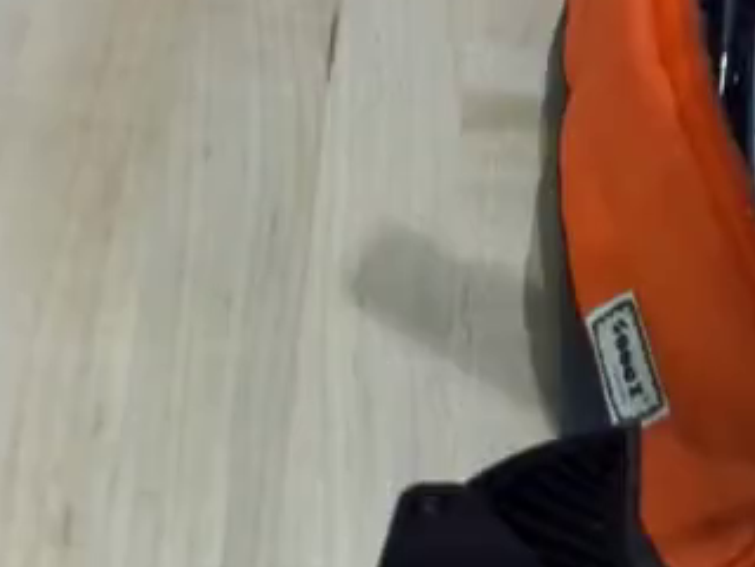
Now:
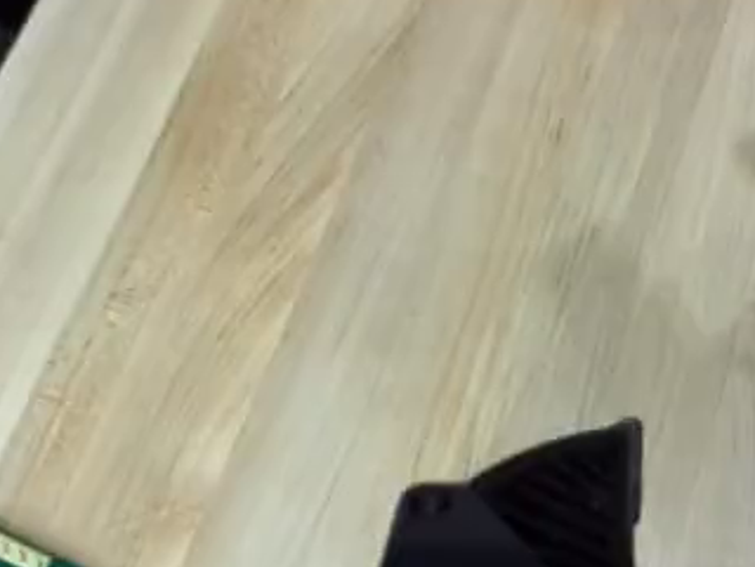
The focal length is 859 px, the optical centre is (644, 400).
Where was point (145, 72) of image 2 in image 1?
out of view
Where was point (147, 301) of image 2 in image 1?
out of view
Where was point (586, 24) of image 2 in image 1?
[81, 333]
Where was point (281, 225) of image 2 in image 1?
out of view
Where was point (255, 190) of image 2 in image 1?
out of view
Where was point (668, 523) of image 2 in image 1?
out of view
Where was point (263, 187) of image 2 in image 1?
out of view
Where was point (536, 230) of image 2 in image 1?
out of view
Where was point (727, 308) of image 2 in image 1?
out of view
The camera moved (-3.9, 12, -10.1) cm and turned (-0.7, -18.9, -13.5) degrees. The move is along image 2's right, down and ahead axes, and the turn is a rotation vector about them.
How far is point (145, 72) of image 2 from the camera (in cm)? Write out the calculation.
Match in image 1: out of view, so can't triangulate
Estimated depth: about 39.3 cm
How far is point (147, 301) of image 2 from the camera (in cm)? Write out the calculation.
Match in image 1: out of view, so can't triangulate
Estimated depth: about 36.4 cm
